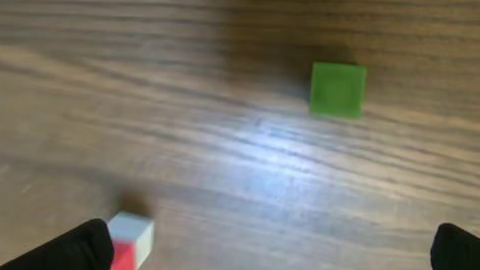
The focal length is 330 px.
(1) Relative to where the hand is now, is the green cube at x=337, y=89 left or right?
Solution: right
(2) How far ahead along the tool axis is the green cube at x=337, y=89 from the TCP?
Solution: approximately 8.6 cm
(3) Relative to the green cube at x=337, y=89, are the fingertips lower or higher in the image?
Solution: lower
